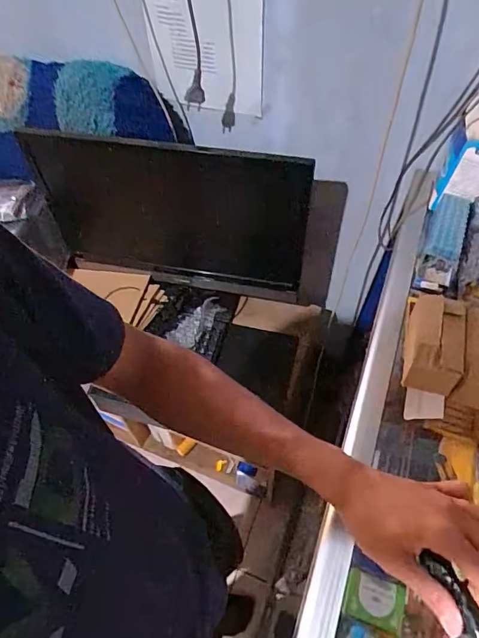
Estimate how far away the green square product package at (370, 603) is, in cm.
73.8
